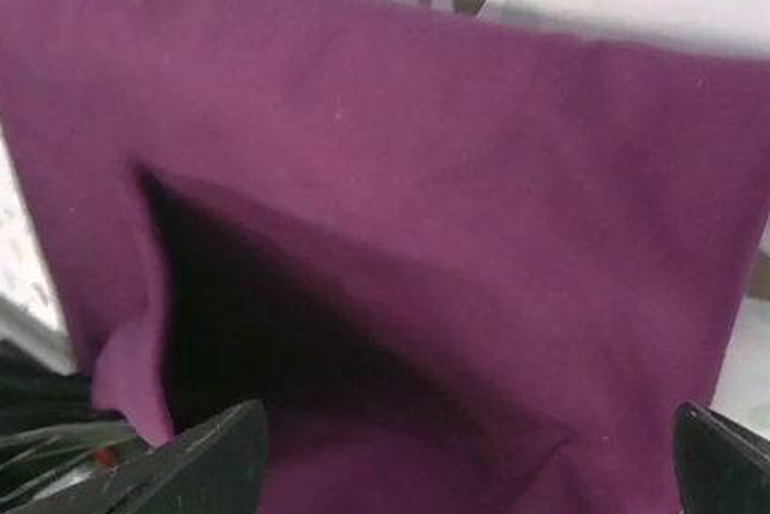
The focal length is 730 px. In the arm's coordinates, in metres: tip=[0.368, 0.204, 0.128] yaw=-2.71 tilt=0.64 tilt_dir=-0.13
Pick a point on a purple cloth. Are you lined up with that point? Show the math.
Purple cloth: pixel (457, 240)
Where the gripper would land if it went straight down: (612, 277)
Offset right in the image ≈ -0.047 m
Offset up in the image ≈ 0.003 m
Image right, in the arm's axes = (cos(yaw), sin(yaw)) = (cos(-2.71), sin(-2.71)) = (-0.908, -0.418)
Image up, in the arm's axes = (-sin(yaw), cos(yaw)) = (0.418, -0.908)
Move = offset right × image right + offset up × image up = -0.047 × (-0.908, -0.418) + 0.003 × (0.418, -0.908) = (0.044, 0.017) m
Goal = tip + move = (0.368, 0.204) + (0.044, 0.017) = (0.412, 0.221) m
Length of the move = √(0.044² + 0.017²) = 0.047 m
Lined up (within 0.02 m)? 0.047 ≥ 0.02, so no
